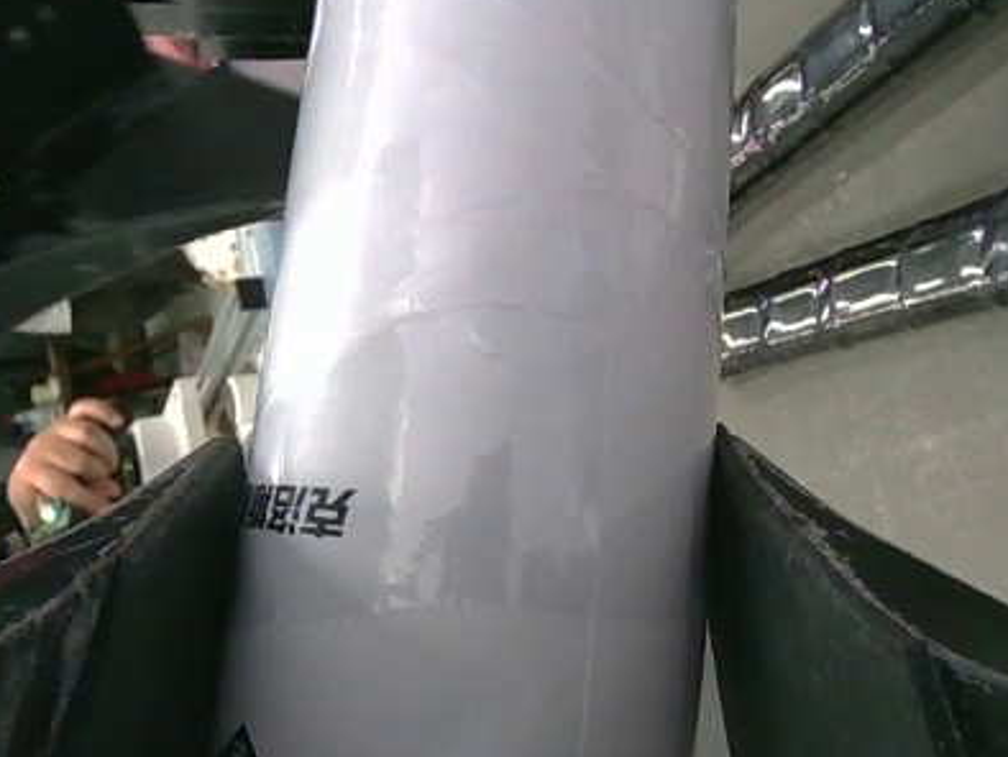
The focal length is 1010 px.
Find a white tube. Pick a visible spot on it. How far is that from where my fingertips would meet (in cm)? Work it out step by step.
Where the fingertips would meet: pixel (476, 456), depth ≈ 14.9 cm
White tube: pixel (464, 676), depth ≈ 10.2 cm
Forward = object depth − fingertip depth = 10.2 − 14.9 = -4.7 cm
Right of the fingertips ≈ 0.0 cm
Down from the fingertips ≈ 1.6 cm
Straight-line distance = √(forward² + right² + down²) = √((-4.7)² + 0.0² + 1.6²) = 5.0 cm
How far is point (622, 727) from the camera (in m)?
0.107
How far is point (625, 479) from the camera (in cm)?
11.2
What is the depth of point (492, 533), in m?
0.106
